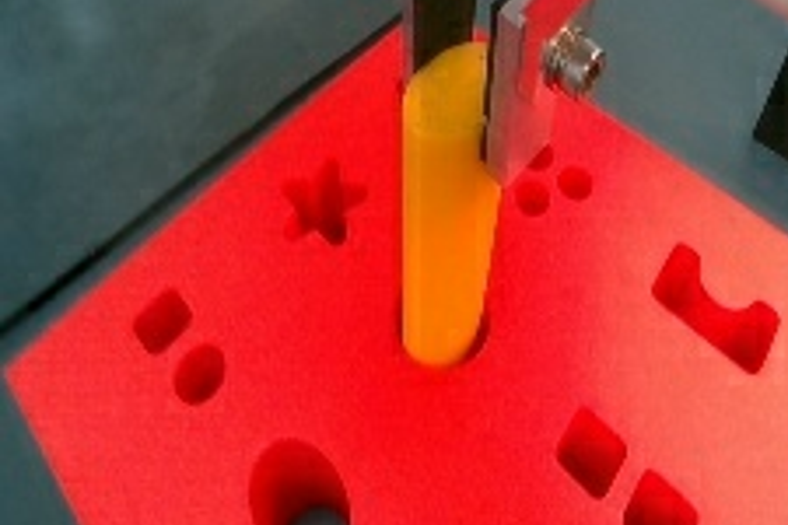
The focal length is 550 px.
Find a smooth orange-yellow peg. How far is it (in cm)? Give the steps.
Pixel: (450, 211)
Edges: (404, 204), (495, 204)
Size in the image = 495 − 404 = 91 px
Real size ≈ 2.6 cm
Distance from the camera = focal length × real size / size in the image = 550 × 2.6 / 91 = 15.7 cm
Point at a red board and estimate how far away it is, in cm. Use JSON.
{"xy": [632, 460], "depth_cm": 17.6}
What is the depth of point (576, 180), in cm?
24.2
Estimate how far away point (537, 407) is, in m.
0.185
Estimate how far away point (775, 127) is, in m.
0.307
